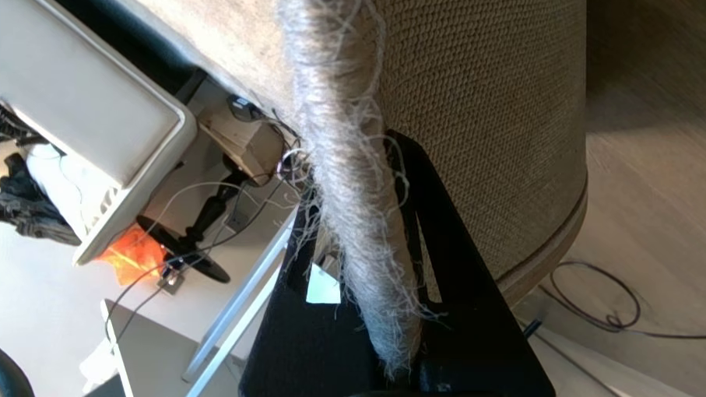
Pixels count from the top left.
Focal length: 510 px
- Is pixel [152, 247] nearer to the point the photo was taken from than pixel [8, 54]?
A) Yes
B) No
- B
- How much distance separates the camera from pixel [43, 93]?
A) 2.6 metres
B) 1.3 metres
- B
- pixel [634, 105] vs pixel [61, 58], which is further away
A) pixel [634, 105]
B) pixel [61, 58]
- B
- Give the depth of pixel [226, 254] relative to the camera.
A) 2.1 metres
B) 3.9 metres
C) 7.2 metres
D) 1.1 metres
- A
